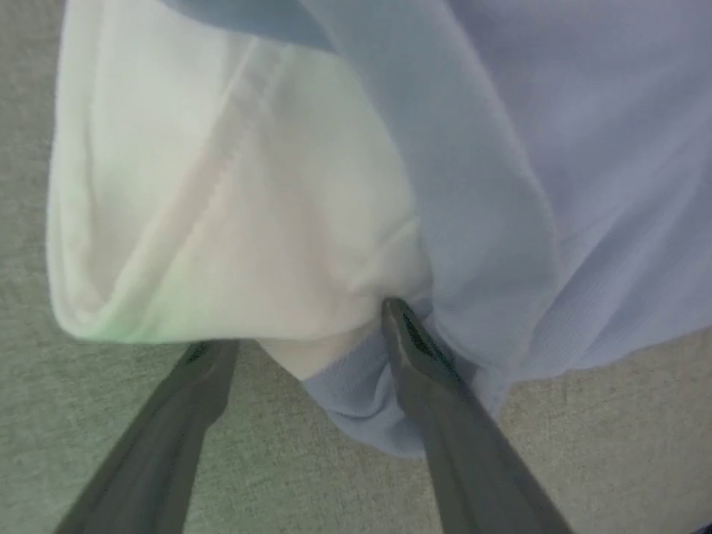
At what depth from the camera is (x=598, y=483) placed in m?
0.126

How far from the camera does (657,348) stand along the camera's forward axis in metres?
0.122

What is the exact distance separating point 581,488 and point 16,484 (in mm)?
163

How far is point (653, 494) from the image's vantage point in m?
0.134

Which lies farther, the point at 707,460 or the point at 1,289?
the point at 707,460

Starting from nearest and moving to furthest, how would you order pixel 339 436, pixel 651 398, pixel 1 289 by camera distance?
pixel 1 289, pixel 339 436, pixel 651 398

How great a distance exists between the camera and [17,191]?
0.070 meters

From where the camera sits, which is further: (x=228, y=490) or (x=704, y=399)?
(x=704, y=399)

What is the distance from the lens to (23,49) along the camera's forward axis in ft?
0.222

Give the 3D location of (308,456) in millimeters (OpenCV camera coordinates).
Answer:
(-13, 50, 95)

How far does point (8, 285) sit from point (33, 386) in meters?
0.024

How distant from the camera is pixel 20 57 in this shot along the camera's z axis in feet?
0.222

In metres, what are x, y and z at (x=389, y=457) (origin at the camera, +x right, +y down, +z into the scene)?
(0.009, 0.052, 0.102)

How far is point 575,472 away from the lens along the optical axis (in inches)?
4.82

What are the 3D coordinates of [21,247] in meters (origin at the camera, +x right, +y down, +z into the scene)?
(-0.072, -0.004, 0.071)

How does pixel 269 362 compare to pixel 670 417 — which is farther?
pixel 670 417

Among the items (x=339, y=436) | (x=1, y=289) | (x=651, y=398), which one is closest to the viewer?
(x=1, y=289)

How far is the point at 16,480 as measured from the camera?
3.05 inches

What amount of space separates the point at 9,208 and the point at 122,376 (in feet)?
0.145

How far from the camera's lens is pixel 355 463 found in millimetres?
100

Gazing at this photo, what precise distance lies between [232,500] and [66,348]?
2.19 inches

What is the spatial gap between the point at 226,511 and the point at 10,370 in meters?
0.062
